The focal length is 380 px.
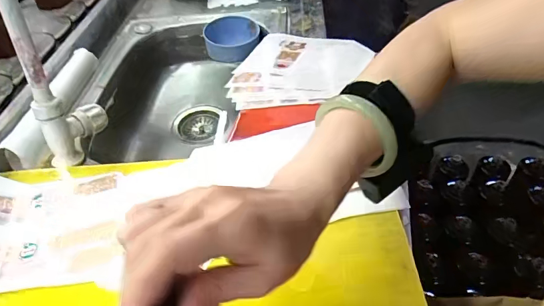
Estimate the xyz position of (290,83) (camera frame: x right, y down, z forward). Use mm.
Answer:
(28, -108, 592)

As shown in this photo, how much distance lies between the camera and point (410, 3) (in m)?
2.253

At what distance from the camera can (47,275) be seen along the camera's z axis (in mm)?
386

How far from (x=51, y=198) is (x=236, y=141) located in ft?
0.776

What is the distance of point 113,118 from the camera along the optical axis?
0.864 meters

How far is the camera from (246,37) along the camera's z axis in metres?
0.784

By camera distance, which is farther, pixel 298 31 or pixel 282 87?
pixel 298 31

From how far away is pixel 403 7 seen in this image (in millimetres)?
2228

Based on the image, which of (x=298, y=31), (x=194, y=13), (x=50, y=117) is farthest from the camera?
(x=194, y=13)

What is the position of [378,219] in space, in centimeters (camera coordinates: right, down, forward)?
(11.1, 6.9, 40.0)

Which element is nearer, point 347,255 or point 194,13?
point 347,255

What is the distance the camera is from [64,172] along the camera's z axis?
1.622ft

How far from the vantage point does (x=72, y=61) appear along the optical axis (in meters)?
0.674

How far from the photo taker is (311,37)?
700 millimetres

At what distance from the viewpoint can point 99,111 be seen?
0.519m

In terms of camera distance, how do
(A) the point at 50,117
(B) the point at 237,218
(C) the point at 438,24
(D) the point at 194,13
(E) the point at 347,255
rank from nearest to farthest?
(B) the point at 237,218, (C) the point at 438,24, (E) the point at 347,255, (A) the point at 50,117, (D) the point at 194,13

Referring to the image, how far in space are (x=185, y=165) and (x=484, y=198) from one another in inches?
32.67

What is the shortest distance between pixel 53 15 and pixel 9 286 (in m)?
0.688

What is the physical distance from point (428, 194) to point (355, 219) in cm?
66.4

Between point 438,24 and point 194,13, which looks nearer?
point 438,24

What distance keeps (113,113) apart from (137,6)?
255 mm

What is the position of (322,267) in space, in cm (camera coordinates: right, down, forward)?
(4.7, 10.8, 36.0)

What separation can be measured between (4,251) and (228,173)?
0.856 feet
